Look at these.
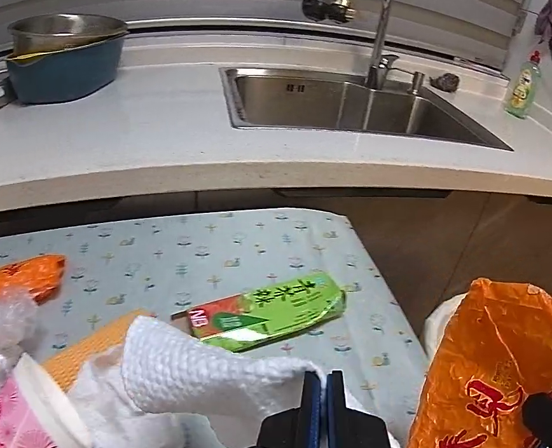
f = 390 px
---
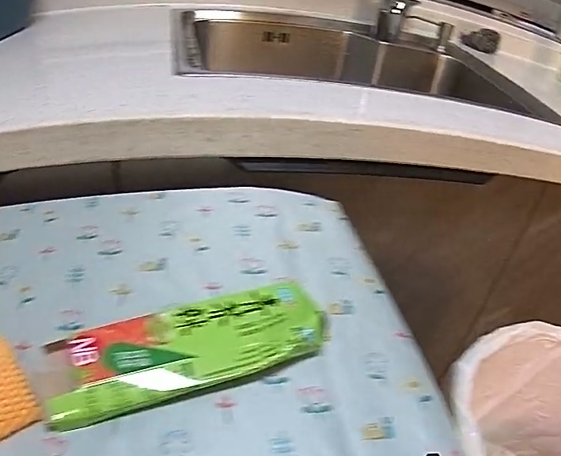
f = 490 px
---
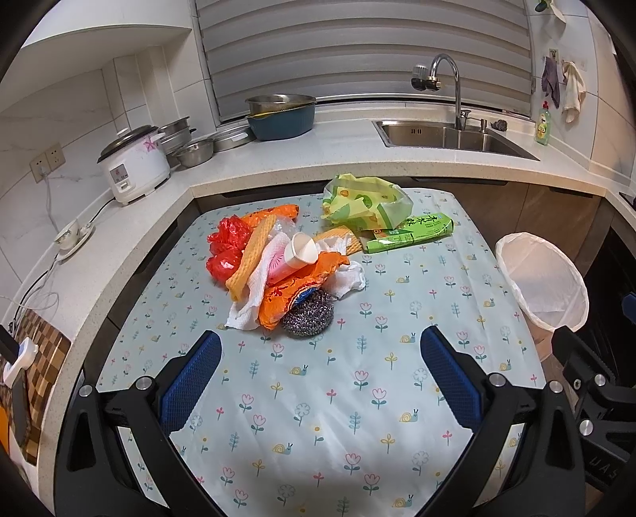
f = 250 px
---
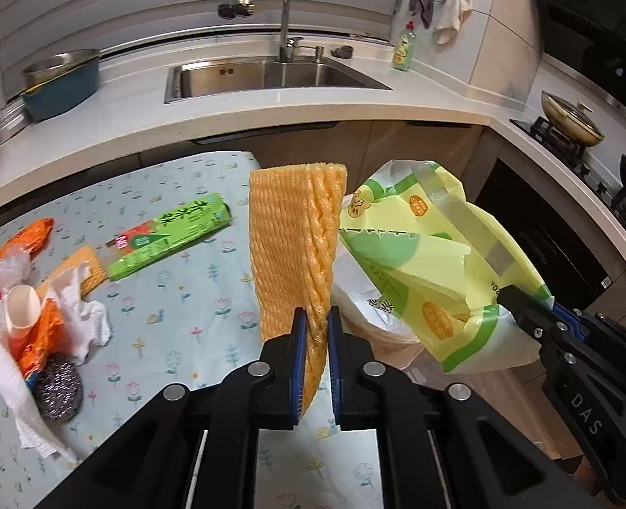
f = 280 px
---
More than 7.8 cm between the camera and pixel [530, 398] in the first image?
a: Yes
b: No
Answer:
a
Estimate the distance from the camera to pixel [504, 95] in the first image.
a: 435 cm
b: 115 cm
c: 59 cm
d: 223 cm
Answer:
b
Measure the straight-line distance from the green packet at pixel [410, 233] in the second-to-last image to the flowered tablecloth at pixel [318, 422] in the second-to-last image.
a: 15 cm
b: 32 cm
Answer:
b
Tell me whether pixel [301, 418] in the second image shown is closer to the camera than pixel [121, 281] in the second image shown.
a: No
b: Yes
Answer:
b
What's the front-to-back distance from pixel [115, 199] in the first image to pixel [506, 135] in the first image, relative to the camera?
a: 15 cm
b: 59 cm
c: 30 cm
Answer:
c
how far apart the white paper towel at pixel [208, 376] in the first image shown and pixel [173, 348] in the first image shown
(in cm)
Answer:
2 cm.
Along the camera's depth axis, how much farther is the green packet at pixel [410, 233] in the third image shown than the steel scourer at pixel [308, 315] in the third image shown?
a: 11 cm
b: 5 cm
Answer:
a
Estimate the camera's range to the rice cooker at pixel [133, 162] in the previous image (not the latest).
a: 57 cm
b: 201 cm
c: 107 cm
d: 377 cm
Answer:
a
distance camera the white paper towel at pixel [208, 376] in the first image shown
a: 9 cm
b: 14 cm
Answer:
b
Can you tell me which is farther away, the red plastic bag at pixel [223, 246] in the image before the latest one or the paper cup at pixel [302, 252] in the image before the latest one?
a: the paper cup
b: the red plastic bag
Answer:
b
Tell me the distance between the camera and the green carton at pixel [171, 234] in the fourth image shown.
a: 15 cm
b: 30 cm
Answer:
b
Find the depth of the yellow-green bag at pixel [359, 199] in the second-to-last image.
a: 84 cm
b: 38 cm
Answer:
b
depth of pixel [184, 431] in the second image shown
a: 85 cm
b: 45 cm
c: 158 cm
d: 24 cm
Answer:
d
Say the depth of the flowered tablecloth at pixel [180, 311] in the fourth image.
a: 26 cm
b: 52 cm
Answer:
a
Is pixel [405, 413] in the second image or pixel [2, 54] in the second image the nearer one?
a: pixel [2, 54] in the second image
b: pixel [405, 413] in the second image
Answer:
b
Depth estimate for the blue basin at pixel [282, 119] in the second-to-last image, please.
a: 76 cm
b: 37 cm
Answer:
a
